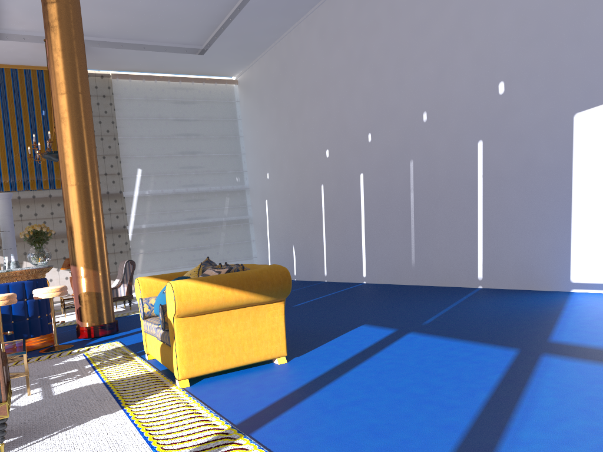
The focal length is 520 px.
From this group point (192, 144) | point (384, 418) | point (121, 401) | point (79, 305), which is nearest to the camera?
point (384, 418)

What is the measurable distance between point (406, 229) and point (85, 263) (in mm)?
5161

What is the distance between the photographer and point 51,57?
7.16 meters

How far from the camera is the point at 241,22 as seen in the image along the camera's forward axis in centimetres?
1138

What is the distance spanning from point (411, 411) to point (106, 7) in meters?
10.5

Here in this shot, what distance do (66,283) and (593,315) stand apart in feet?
38.1

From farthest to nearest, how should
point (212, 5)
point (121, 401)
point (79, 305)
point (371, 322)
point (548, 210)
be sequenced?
point (212, 5), point (79, 305), point (548, 210), point (371, 322), point (121, 401)

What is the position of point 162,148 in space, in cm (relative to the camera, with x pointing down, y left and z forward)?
(-220, 400, 1388)

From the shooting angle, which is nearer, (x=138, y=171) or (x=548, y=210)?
(x=548, y=210)

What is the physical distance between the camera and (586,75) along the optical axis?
6.06m

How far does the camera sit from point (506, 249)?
730 cm

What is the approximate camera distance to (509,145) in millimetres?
7084

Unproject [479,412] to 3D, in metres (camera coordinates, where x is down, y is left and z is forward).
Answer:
(0.98, -0.91, 2.84)

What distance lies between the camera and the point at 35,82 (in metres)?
12.5

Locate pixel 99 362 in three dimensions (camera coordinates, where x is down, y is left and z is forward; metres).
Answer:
(1.34, 2.18, 5.35)

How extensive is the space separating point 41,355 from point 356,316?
3830 mm

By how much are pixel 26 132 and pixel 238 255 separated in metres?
6.06

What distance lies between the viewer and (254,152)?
14457 millimetres

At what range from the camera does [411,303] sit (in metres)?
6.98

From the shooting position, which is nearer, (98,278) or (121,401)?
(121,401)

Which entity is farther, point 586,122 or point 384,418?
point 586,122

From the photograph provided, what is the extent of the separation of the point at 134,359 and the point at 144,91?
10.1 meters

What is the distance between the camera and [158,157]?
1381 centimetres
